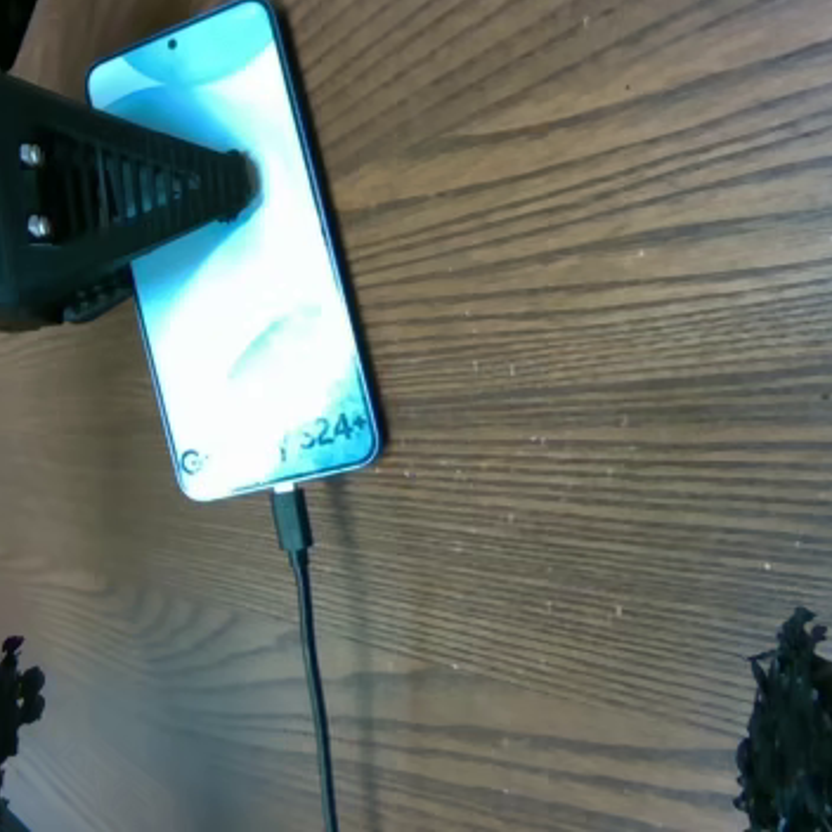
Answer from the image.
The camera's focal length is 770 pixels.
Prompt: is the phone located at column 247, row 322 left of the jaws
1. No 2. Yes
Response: 2

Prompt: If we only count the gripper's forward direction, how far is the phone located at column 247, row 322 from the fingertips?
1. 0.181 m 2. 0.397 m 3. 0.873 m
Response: 1

